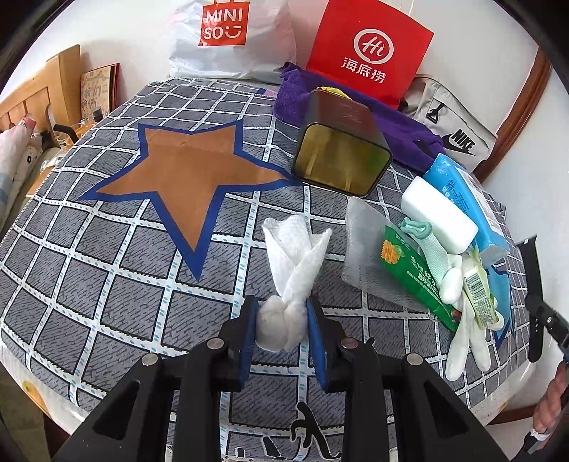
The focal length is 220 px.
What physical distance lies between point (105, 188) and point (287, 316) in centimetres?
17.9

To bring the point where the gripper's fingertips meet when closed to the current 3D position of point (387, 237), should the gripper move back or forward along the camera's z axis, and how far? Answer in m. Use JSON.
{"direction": "forward", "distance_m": 0.032}

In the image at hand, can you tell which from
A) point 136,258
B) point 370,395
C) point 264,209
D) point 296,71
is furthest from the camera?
point 296,71

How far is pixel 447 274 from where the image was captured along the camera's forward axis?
0.477 feet

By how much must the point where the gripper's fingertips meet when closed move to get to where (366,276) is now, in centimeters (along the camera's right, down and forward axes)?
(6.1, -1.4, 1.5)

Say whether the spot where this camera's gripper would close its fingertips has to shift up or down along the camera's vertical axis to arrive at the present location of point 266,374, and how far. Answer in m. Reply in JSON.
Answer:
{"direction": "down", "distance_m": 0.037}

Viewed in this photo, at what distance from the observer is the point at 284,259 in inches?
5.13

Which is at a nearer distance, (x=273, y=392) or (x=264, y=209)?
(x=273, y=392)

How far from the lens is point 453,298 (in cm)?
13.4

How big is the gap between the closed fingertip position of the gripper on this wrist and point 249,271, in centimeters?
2.8

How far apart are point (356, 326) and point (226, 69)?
0.441 meters

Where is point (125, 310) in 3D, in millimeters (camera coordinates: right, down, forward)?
(-93, 38, 103)

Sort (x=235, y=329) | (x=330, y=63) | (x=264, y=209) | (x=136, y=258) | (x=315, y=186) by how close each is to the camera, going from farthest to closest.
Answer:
(x=330, y=63) > (x=315, y=186) > (x=264, y=209) > (x=136, y=258) > (x=235, y=329)

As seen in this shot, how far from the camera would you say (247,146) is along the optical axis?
0.674 feet

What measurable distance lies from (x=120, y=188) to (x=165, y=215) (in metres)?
0.058

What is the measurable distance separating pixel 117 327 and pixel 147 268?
0.143ft

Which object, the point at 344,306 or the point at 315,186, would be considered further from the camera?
the point at 315,186

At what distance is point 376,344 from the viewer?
5.12 inches

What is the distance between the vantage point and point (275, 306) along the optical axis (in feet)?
0.373

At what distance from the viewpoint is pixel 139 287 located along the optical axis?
113 millimetres

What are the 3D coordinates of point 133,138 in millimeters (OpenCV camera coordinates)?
(-160, -117, 176)

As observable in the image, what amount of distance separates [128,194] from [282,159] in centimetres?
14.6

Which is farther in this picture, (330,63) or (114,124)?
(330,63)

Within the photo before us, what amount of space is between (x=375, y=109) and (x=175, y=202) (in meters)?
0.449

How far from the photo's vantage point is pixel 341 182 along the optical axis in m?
0.195

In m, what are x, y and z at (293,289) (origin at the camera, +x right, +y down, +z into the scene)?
(0.007, 0.023, 0.120)

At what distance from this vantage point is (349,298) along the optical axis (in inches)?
5.63
